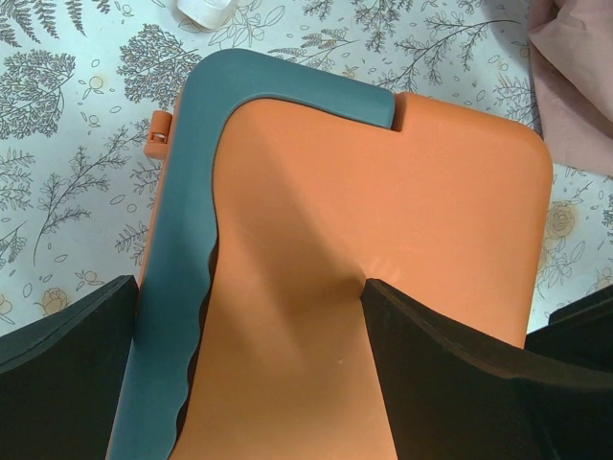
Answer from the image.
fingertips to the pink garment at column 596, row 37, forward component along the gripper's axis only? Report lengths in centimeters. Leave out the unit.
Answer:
19.9
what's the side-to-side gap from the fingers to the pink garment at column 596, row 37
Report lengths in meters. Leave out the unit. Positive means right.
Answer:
0.231
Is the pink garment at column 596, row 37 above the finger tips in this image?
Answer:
yes
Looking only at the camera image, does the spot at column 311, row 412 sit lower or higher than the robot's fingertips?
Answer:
lower
